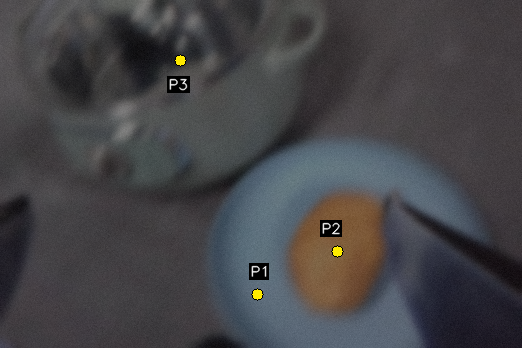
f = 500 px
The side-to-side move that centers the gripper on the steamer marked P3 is 31 mm to the left.
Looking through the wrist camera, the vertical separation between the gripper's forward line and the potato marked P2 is 137 mm down.
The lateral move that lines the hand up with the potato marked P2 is 86 mm to the right.
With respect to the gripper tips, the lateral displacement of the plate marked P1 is 37 mm to the right.
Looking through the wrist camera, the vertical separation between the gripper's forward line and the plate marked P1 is 196 mm down.
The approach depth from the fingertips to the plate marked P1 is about 192 mm.
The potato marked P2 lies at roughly 337 mm from the camera.
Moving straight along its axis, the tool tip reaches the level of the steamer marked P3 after 411 mm.
